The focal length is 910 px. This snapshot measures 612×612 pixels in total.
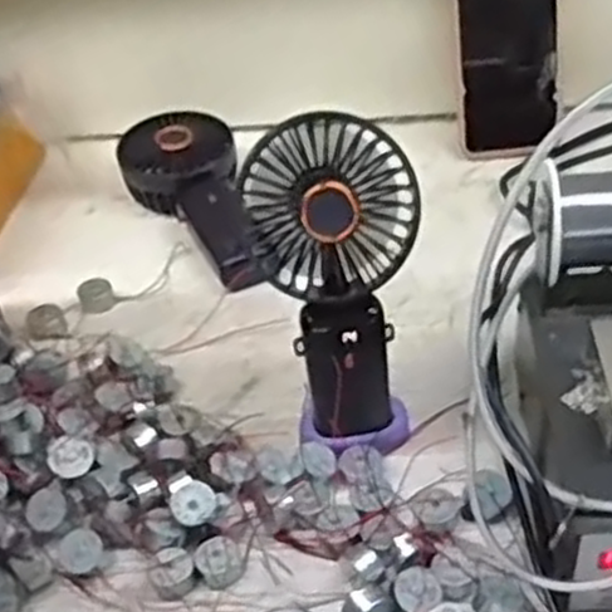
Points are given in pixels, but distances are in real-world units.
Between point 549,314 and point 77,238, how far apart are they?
14.97 inches

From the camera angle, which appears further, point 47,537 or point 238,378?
point 238,378

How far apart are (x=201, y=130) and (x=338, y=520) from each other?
36.8 centimetres

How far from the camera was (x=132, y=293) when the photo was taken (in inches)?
25.62

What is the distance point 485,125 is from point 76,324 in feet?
1.71

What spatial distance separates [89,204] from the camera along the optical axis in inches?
29.52

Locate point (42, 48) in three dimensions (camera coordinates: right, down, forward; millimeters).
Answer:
(-196, -189, 742)

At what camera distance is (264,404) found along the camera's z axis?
0.55 m

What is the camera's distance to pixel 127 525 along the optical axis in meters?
0.48

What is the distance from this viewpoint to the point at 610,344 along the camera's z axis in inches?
16.75

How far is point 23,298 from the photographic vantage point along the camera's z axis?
0.66 metres

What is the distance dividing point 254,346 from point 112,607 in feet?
0.65

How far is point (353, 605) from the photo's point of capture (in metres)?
0.42

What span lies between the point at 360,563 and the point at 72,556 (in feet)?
0.49

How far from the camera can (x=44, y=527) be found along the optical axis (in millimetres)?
484

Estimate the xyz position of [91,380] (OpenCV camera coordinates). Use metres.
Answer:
(-0.130, 0.046, 0.566)

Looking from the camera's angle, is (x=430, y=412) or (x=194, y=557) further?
(x=430, y=412)

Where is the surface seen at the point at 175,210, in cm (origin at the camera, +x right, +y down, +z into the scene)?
(-9.5, -6.8, 70.2)

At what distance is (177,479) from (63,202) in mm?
338

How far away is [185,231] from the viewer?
68.2 centimetres
